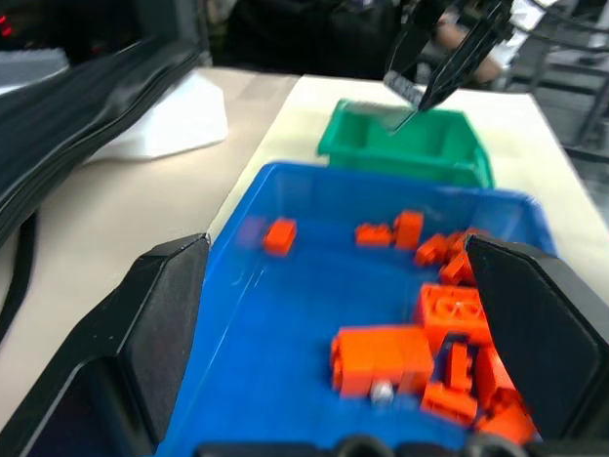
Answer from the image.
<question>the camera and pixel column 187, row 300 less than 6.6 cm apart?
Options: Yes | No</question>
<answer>No</answer>
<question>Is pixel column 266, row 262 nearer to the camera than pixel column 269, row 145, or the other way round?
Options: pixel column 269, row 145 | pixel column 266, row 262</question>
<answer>pixel column 266, row 262</answer>
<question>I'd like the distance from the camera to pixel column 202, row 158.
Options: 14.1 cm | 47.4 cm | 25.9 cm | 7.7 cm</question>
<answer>47.4 cm</answer>
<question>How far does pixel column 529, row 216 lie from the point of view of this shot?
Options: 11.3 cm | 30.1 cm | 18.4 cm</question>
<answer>30.1 cm</answer>
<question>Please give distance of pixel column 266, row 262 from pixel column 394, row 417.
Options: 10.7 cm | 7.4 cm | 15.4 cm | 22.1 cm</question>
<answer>15.4 cm</answer>
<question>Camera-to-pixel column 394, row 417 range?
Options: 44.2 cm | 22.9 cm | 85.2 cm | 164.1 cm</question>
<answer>22.9 cm</answer>
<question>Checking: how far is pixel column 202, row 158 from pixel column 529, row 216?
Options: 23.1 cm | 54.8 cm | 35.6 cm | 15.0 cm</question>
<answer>35.6 cm</answer>
